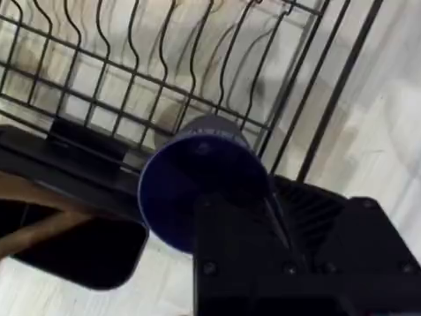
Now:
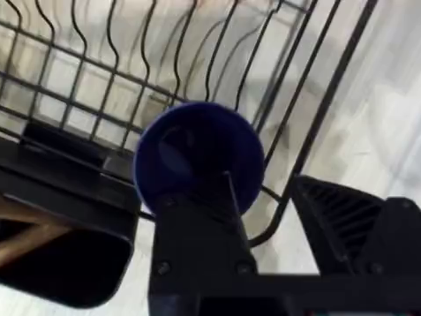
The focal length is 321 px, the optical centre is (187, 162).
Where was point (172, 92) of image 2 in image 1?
[188, 91]
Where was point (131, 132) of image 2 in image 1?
[149, 130]
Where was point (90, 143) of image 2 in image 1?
[111, 139]
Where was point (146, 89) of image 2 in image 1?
[164, 89]
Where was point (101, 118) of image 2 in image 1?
[122, 117]
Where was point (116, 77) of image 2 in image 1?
[136, 78]
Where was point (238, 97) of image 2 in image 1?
[252, 95]
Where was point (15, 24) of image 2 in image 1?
[46, 31]
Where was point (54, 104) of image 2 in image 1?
[79, 103]
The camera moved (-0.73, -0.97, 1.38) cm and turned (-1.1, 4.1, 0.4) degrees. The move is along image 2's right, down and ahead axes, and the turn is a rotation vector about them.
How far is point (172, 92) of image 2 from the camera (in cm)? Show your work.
In image 1: (188, 91)
Lens distortion: small
Corrected for the turn = (188, 91) rotated by (1.1, -4.1, -0.4) degrees = (164, 84)
Shift in x = 164 - 172 = -8 px, too small to triangulate
Depth ≈ 29.6 cm
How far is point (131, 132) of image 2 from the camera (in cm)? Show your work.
In image 1: (149, 130)
Lens distortion: small
Corrected for the turn = (149, 130) rotated by (1.1, -4.1, -0.4) degrees = (125, 124)
Shift in y = 124 - 132 = -8 px, too small to triangulate
Depth ≈ 30.0 cm
